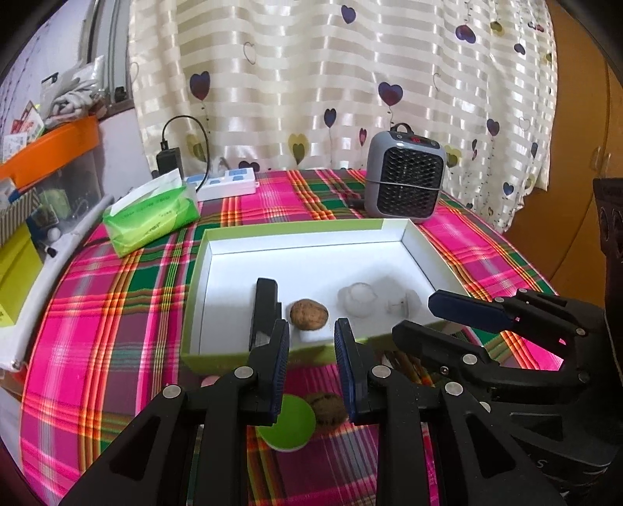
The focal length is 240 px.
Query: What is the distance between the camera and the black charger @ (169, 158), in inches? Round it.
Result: The depth is 13in.
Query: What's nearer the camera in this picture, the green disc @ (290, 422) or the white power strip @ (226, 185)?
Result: The green disc is in front.
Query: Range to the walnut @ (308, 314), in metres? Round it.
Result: Its depth is about 0.18m.
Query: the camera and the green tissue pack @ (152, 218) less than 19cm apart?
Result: Nope.
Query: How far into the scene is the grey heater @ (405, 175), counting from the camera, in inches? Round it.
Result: Around 11in.
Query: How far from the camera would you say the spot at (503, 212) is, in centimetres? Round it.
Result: That's 69cm.
